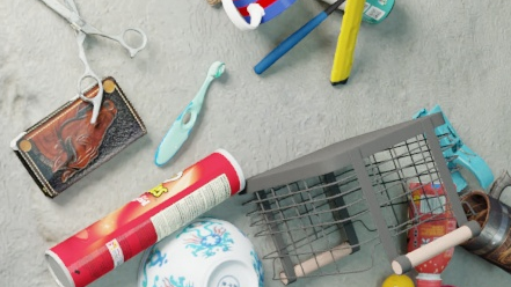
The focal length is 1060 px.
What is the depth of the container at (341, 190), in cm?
113.4
